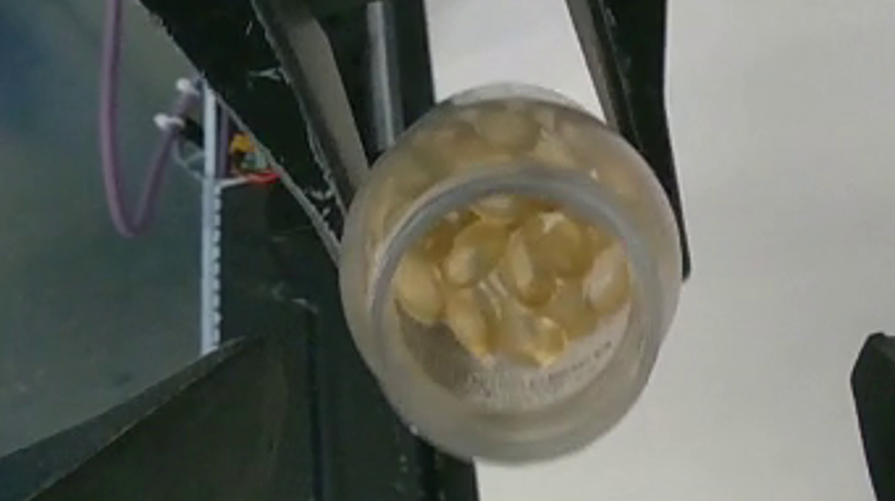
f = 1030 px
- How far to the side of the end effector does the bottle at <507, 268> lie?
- left by 0.8 centimeters
